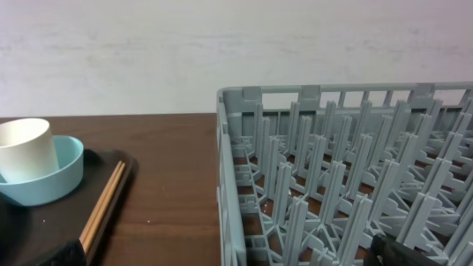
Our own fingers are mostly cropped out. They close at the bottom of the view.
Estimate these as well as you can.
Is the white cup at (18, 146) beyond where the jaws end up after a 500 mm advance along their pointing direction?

no

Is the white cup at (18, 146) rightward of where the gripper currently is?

no

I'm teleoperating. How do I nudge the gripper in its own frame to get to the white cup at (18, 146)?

left by 229 mm, down by 50 mm, forward by 223 mm

